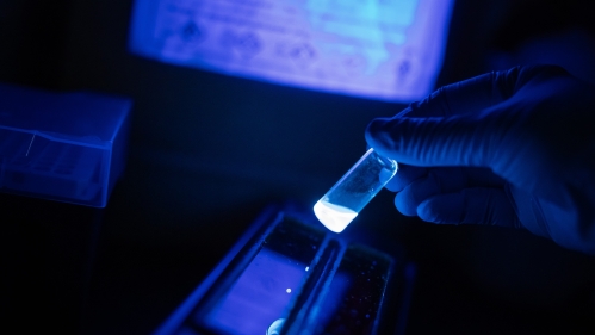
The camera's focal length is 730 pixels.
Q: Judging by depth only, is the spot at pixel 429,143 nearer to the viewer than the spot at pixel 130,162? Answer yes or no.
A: Yes.
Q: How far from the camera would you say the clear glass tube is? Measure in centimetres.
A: 34.4 cm.
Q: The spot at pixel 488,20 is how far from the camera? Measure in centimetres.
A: 39.5 cm.
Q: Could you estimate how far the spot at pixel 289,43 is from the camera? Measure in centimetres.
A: 39.9 cm.
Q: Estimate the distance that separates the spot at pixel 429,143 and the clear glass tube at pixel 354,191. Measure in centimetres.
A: 4.4 cm.
